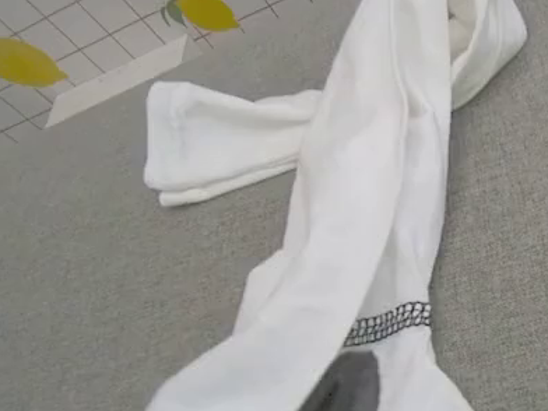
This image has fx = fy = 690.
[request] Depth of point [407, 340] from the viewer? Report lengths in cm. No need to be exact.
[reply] Roughly 19 cm from the viewpoint.
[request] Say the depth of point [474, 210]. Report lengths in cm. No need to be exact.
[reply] Its depth is about 21 cm.
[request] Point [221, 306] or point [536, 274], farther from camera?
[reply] Point [221, 306] is more distant.
